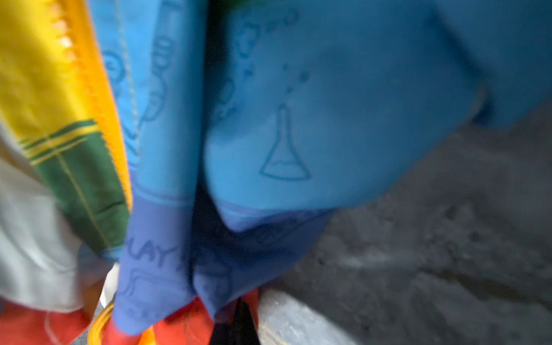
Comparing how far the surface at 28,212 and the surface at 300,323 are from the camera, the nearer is the surface at 28,212.
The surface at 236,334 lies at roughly 7.4 centimeters from the camera.
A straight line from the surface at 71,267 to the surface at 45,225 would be 1.8 centimeters long.
